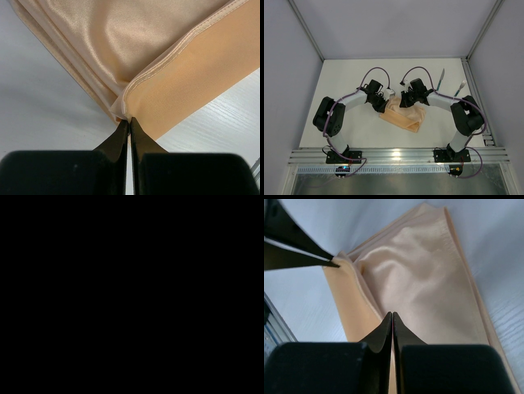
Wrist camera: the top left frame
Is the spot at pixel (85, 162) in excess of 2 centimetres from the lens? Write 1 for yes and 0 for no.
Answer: 1
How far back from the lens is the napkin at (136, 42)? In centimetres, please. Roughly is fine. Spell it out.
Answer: fourteen centimetres
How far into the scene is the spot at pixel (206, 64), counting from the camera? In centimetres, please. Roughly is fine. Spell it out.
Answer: sixteen centimetres
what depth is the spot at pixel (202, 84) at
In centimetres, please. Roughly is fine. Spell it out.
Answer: seventeen centimetres
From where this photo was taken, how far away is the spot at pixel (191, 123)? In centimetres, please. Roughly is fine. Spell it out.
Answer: nineteen centimetres
